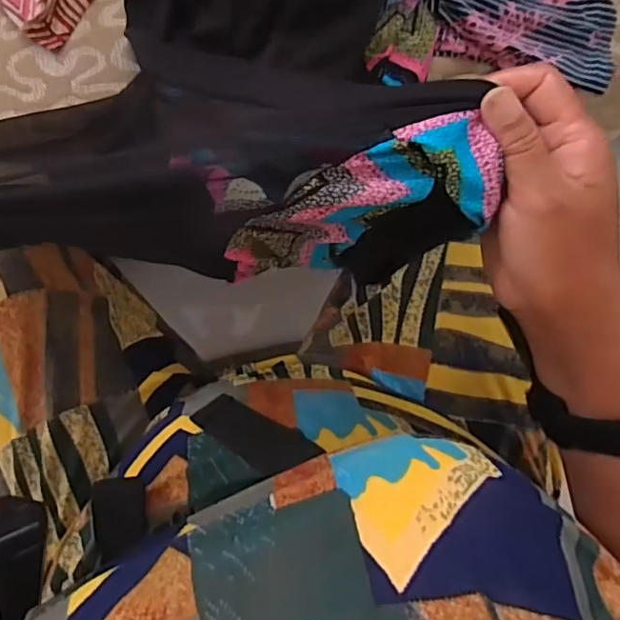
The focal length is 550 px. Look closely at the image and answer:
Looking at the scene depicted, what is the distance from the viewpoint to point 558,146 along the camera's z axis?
28.0 centimetres

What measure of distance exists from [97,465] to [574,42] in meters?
0.530

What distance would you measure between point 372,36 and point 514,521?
0.364 meters

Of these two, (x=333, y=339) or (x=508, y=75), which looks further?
(x=333, y=339)

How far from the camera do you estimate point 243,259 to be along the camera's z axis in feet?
1.025

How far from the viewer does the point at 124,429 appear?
417 mm

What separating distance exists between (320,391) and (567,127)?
22.6 centimetres

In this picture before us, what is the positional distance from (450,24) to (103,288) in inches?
14.73

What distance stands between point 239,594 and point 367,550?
2.27 inches

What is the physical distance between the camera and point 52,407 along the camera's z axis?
392 mm

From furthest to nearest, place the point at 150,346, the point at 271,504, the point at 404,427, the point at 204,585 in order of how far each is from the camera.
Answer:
the point at 150,346 → the point at 404,427 → the point at 271,504 → the point at 204,585

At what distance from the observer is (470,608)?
0.804 ft

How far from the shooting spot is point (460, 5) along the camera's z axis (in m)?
0.461

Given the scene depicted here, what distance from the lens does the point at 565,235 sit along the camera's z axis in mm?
275

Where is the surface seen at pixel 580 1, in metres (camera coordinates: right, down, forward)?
(0.231, -0.271, 0.492)

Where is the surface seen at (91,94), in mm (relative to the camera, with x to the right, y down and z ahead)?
(-187, -185, 427)

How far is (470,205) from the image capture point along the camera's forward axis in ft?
0.920

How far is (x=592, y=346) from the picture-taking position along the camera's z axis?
0.300 meters

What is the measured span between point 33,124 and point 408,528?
0.407 metres

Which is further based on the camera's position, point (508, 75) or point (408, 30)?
point (408, 30)

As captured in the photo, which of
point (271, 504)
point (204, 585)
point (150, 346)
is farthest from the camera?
point (150, 346)

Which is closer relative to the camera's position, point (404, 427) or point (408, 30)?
point (404, 427)

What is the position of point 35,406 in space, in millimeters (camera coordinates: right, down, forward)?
(-201, 70, 388)
